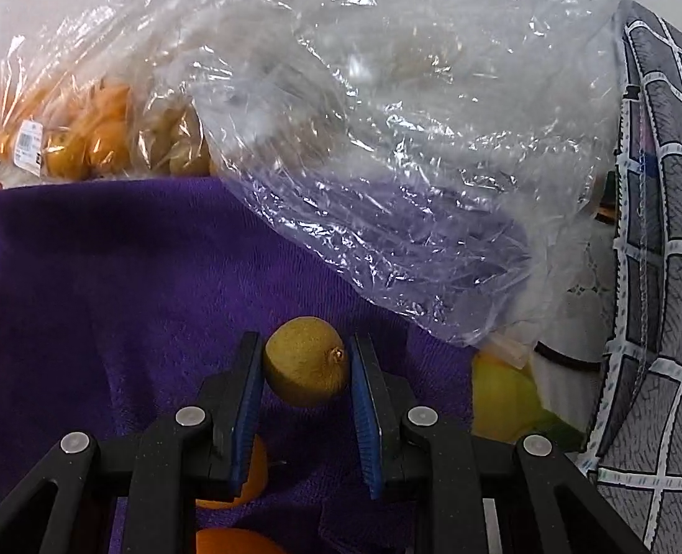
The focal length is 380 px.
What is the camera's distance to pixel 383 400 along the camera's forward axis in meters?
0.09

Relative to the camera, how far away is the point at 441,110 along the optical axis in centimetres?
13.0

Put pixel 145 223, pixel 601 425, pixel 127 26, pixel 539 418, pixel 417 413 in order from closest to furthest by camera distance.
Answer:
1. pixel 417 413
2. pixel 601 425
3. pixel 539 418
4. pixel 145 223
5. pixel 127 26

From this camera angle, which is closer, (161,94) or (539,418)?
(539,418)

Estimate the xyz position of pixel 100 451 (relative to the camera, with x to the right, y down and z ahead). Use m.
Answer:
(-0.052, 0.040, 0.066)

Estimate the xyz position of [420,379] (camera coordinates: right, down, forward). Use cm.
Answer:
(2.4, 3.1, 11.0)

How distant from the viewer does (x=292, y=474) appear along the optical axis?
0.12 meters

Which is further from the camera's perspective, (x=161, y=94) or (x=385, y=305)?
(x=161, y=94)

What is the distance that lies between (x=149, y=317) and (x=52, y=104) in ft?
0.64

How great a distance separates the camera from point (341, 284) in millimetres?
141

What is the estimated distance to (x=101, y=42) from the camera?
0.19 meters

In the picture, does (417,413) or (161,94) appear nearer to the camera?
(417,413)

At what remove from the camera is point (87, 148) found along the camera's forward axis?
0.634ft

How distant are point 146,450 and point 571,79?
0.16 m

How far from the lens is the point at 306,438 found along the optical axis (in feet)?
0.41

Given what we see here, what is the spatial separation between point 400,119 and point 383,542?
145 millimetres

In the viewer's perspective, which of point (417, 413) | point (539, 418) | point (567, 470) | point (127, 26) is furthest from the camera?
point (127, 26)

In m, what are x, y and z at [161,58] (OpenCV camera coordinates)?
(-0.109, -0.133, 0.187)

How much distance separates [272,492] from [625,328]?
13.9 centimetres

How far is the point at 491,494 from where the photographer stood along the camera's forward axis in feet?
0.23

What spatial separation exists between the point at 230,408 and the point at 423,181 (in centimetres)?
9.9

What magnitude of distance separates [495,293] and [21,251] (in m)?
0.24

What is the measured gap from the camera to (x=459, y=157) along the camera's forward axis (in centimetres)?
13.0
